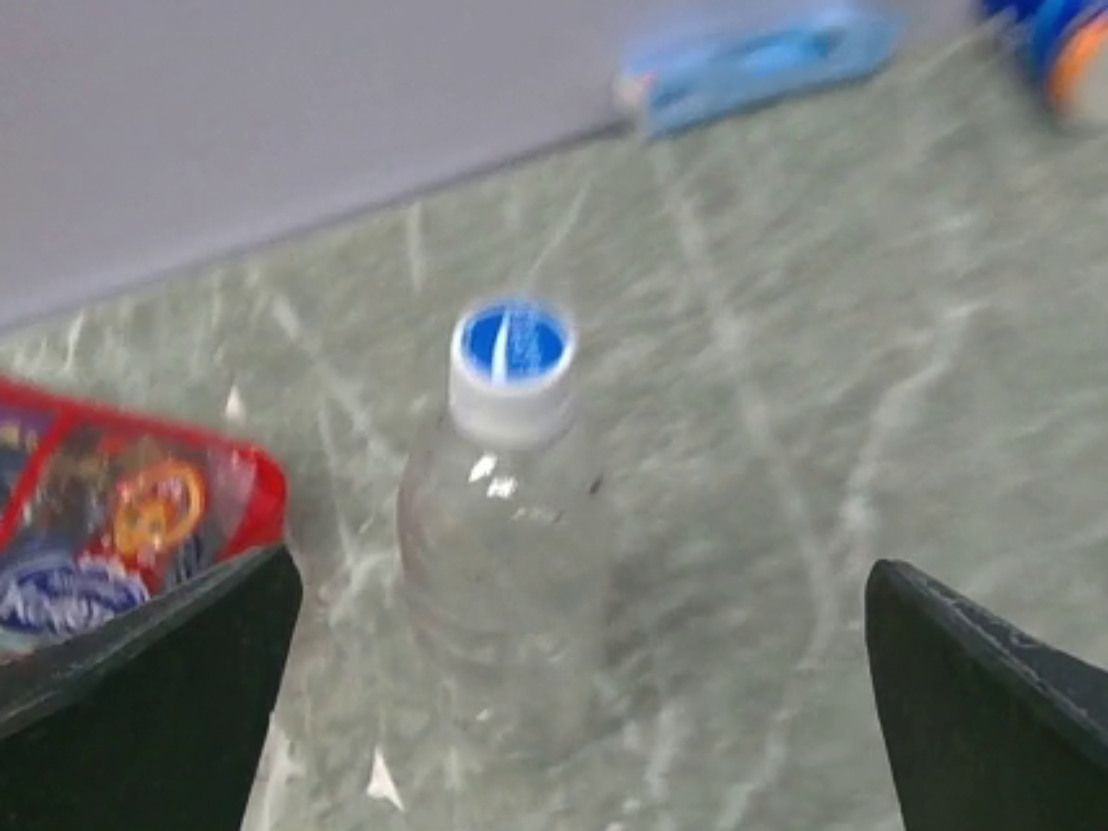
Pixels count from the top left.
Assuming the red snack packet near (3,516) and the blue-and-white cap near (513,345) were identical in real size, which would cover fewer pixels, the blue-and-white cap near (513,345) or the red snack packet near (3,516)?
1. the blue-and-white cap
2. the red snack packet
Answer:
2
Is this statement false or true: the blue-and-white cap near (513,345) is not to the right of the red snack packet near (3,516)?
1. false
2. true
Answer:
1
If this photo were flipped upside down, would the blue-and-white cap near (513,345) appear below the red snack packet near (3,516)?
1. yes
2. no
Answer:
1
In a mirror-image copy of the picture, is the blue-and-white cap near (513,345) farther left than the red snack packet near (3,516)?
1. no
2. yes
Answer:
2
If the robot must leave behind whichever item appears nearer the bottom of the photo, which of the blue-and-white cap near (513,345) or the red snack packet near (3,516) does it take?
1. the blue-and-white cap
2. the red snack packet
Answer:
1
